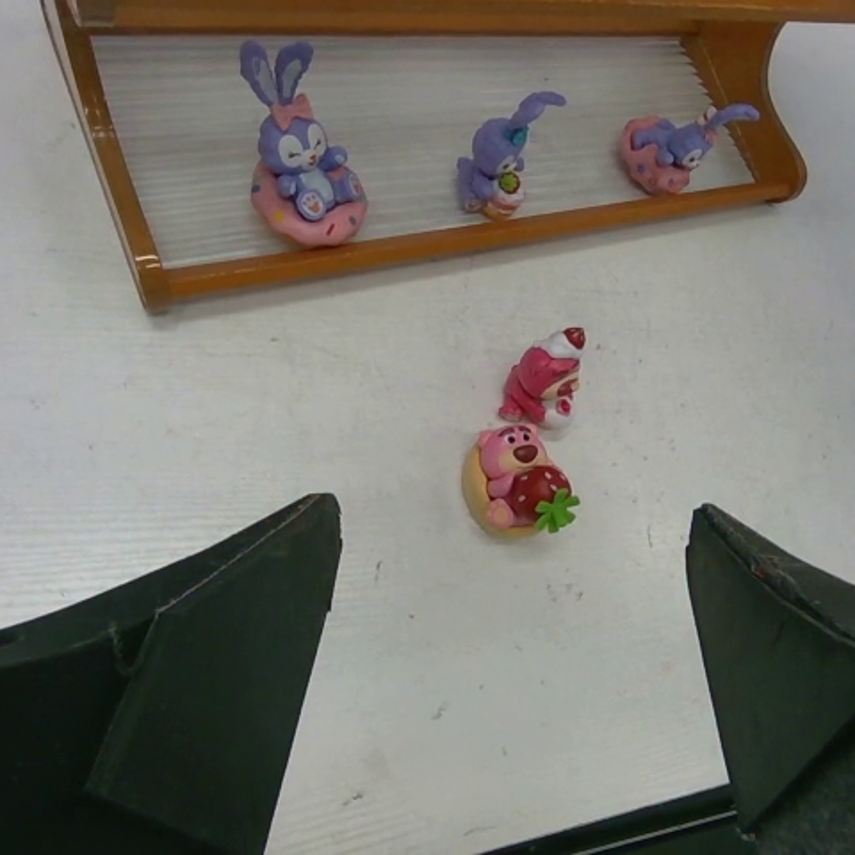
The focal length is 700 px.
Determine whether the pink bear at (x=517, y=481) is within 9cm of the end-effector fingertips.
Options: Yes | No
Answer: No
